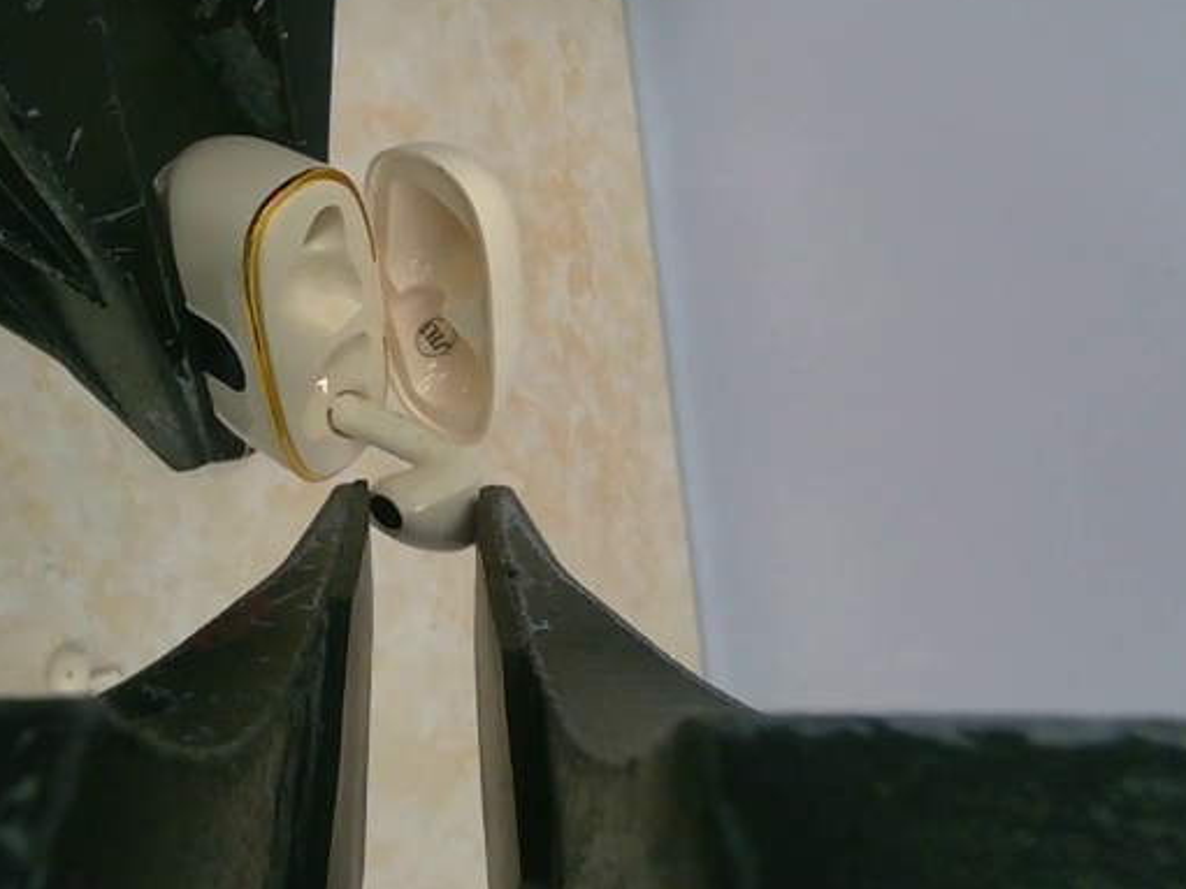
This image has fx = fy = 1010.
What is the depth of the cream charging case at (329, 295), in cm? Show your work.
Real size: about 4.5 cm
Edges: (205, 321), (519, 257)
Apparent size = sqrt((519 - 205)^2 + (321 - 257)^2) = 320 px
Distance from the camera = focal length * real size / apparent size = 1010 * 4.5 / 320 = 14.2 cm
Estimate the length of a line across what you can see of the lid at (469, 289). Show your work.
Real size: about 2.2 cm
Edges: (383, 301), (521, 282)
Apparent size = sqrt((521 - 383)^2 + (301 - 282)^2) = 139 px
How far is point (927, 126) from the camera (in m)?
0.583
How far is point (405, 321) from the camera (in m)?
0.154
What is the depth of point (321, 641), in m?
0.087
